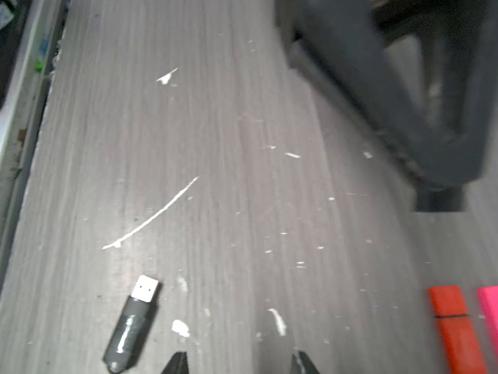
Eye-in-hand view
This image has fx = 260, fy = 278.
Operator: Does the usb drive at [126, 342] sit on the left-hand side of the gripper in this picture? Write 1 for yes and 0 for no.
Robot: 1
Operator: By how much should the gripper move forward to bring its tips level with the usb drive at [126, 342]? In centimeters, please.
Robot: 4.2 centimeters
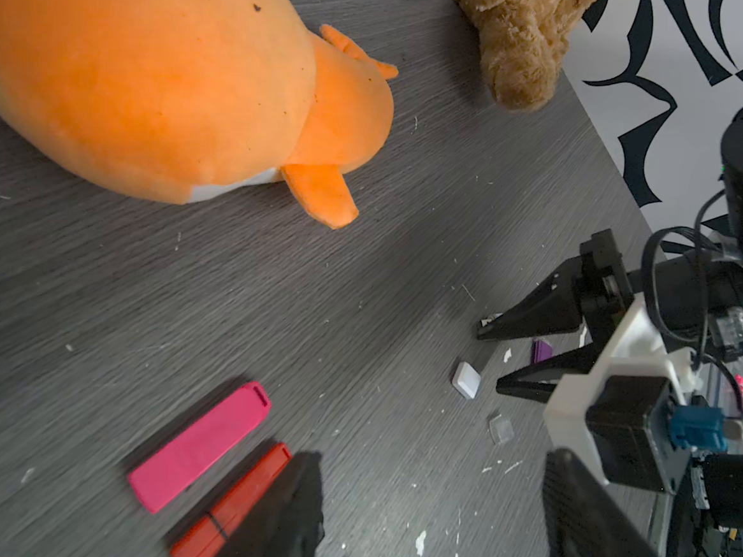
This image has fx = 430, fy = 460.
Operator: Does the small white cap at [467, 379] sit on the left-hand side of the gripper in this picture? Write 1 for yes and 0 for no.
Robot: 0
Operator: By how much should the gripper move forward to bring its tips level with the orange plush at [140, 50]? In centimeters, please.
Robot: 8.6 centimeters
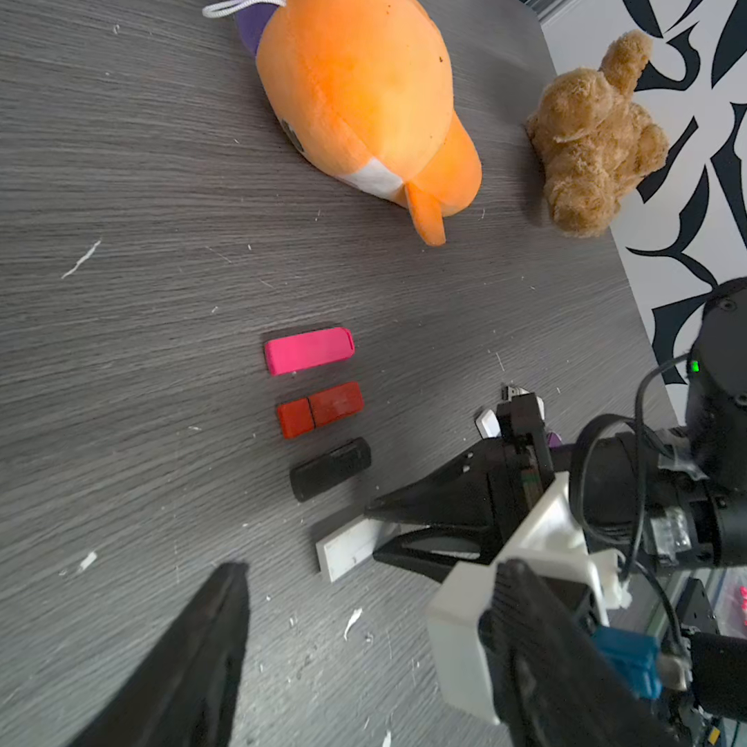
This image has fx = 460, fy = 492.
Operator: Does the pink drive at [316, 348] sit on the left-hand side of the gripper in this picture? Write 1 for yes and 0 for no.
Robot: 1
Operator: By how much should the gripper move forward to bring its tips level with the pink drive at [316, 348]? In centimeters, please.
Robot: 17.0 centimeters
